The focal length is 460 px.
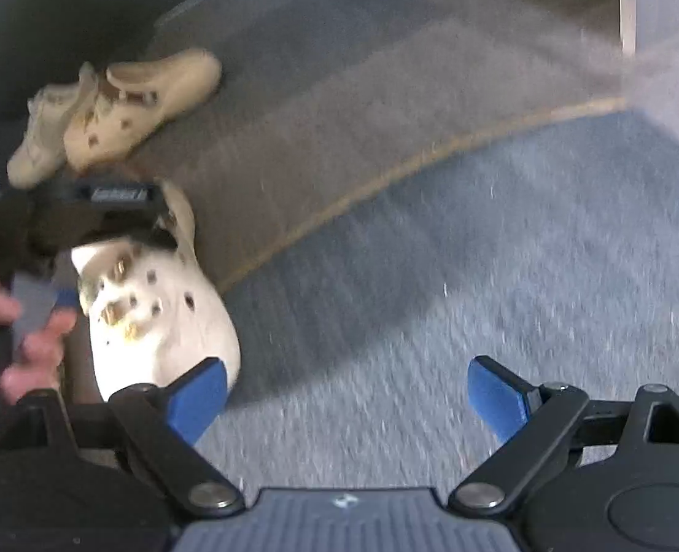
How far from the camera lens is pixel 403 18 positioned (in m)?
0.530

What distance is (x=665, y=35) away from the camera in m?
0.336

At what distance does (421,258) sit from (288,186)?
0.157 meters

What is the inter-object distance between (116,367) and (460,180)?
27.9cm

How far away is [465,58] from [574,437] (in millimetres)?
446

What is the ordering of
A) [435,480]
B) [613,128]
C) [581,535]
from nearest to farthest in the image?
1. [581,535]
2. [435,480]
3. [613,128]

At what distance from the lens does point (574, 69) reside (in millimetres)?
369

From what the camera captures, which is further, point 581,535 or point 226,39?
point 226,39

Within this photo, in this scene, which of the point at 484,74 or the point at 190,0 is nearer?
the point at 484,74

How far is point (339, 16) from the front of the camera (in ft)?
1.963

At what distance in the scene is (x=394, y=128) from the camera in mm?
402

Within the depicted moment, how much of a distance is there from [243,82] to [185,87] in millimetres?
81

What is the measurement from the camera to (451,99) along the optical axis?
0.399 m

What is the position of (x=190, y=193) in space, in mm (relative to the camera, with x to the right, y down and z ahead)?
(-158, -87, 465)

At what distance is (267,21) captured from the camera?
68.5 cm

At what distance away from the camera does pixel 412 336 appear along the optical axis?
28.2cm

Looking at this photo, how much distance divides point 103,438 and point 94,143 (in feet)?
1.893

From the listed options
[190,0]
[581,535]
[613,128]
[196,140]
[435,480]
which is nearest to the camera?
[581,535]

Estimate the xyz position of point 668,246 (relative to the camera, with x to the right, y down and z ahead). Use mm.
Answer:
(214, -18, 243)

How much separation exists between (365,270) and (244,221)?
0.139 m

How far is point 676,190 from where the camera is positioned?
26.1 cm

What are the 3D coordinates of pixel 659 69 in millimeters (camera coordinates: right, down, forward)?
(311, -200, 333)
